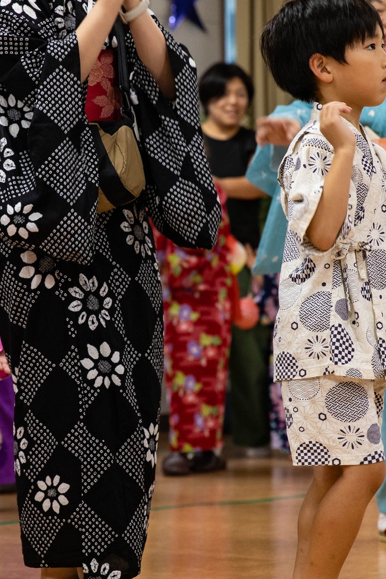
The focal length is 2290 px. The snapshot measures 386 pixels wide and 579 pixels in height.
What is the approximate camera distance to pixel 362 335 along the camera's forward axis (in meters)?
4.00

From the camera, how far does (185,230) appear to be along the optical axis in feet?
14.1

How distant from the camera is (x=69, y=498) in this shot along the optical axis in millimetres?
4080

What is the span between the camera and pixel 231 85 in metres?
9.33

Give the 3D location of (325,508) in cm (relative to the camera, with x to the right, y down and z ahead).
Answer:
(23, 38, 395)

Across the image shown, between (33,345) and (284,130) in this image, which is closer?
(33,345)

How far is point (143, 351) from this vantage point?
429 cm

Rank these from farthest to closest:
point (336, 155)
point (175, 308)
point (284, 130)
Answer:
1. point (175, 308)
2. point (284, 130)
3. point (336, 155)

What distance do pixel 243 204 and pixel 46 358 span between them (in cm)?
541

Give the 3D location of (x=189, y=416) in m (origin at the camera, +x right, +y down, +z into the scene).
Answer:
(-0.01, 0.48, 8.76)

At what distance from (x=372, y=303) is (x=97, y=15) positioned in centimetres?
70

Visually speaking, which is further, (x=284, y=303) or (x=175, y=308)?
(x=175, y=308)

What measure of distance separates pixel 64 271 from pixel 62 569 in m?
0.57

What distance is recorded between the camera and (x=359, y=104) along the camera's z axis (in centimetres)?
425

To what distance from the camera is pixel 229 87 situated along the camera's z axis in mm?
9325

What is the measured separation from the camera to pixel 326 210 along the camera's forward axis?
3922mm

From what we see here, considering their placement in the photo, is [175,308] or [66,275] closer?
[66,275]

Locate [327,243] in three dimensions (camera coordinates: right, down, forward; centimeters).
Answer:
(23, -8, 395)

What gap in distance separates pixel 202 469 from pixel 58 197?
482 cm

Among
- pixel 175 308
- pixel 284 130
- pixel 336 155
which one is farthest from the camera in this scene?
pixel 175 308

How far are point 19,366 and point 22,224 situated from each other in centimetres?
34

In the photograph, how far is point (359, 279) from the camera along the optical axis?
4063 mm

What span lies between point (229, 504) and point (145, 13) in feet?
10.3
